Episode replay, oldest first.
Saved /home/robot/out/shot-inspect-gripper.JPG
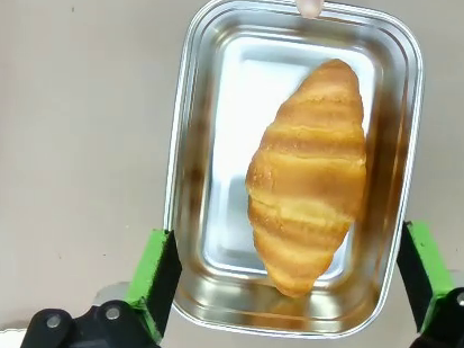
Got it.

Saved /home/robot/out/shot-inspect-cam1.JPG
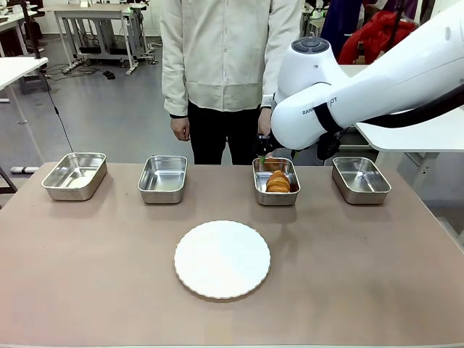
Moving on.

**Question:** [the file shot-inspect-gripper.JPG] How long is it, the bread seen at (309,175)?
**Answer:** 13.4 centimeters

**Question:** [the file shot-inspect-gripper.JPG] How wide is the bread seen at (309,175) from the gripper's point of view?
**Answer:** 6.8 centimeters

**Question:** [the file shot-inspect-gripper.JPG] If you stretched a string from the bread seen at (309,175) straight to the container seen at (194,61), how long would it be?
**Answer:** 8.6 centimeters

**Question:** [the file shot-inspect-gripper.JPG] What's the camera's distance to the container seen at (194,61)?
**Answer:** 21.1 centimeters

